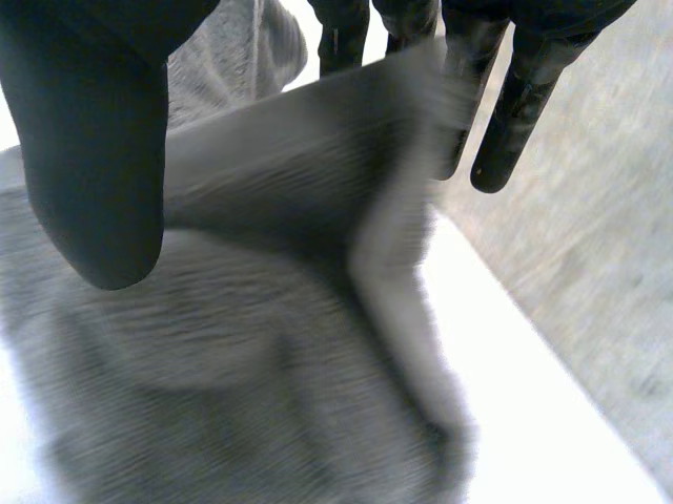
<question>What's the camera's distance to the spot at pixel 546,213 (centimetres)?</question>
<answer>65.0</answer>
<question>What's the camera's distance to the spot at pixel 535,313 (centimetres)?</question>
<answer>63.2</answer>
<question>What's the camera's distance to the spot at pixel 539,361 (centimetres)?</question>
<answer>54.6</answer>
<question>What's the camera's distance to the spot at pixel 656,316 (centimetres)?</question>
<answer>52.8</answer>
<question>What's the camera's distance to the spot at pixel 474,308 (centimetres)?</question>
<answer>53.6</answer>
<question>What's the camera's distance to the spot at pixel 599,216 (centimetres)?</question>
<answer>59.8</answer>
